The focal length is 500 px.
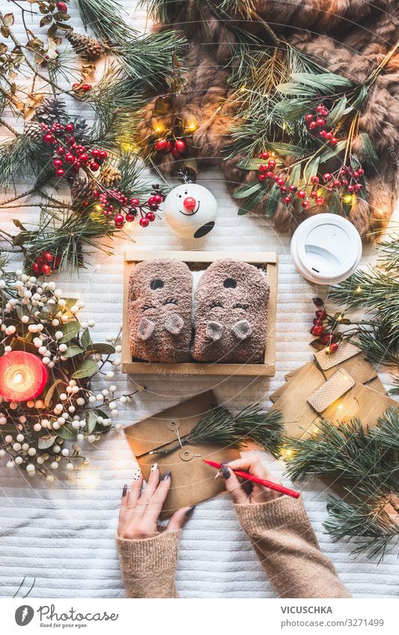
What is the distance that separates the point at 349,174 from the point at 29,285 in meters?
0.52

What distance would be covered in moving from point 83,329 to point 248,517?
1.29 ft

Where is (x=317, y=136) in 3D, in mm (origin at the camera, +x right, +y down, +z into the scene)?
(186, -286, 793)

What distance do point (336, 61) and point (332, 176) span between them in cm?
18

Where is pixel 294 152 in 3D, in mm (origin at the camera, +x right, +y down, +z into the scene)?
(150, -260, 792)

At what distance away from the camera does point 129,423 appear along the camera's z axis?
821mm

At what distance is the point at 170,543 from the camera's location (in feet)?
2.57

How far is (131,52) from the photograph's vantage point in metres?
0.81

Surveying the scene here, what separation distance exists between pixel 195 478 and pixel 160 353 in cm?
21

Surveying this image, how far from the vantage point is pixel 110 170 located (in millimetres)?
805

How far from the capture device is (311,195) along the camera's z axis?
790 mm

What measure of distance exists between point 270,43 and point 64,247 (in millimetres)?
463

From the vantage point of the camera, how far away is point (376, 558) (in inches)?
31.3

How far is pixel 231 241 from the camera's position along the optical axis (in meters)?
0.83

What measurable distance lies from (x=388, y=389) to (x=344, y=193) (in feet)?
1.06

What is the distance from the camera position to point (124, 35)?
0.82m

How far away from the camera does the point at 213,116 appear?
2.64ft

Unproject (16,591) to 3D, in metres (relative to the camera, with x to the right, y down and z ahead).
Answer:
(-0.29, 0.43, 0.79)
